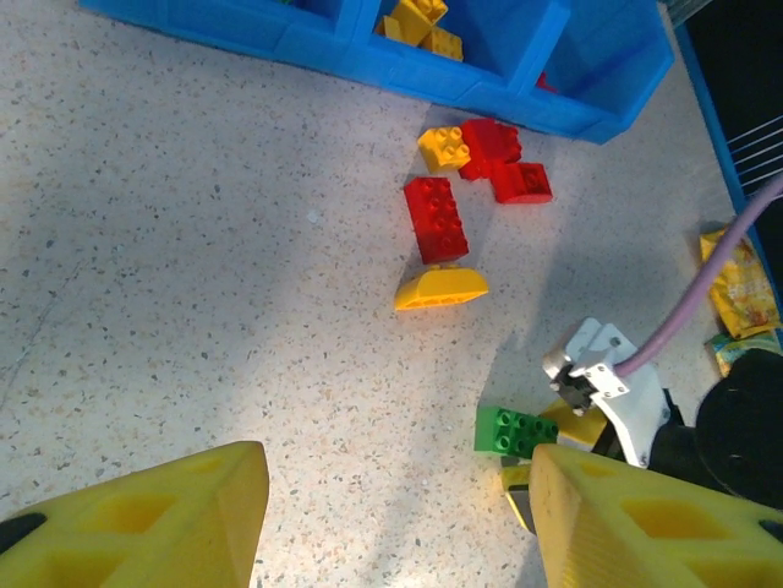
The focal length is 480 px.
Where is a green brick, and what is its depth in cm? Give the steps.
Location: (504, 431)
Edge pixels: (512, 455), (518, 412)
Size in pixels = √((518 - 512)² + (455 - 412)²) = 43 px
True size ≈ 3.0 cm
Depth = focal length · true size / size in pixels = 480 · 3.0 / 43 = 33.5 cm
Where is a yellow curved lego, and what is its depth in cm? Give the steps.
Location: (442, 287)
Edge pixels: (398, 290), (485, 281)
Size in pixels = √((485 - 398)² + (290 - 281)²) = 87 px
True size ≈ 6.3 cm
Depth = focal length · true size / size in pixels = 480 · 6.3 / 87 = 34.8 cm
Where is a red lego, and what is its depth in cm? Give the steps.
Location: (442, 239)
Edge pixels: (425, 178), (447, 261)
Size in pixels = √((447 - 425)² + (261 - 178)²) = 86 px
True size ≈ 6.4 cm
Depth = focal length · true size / size in pixels = 480 · 6.4 / 86 = 35.7 cm
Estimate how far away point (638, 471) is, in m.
0.076
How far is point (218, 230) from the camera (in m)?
0.291
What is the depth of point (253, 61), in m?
0.337
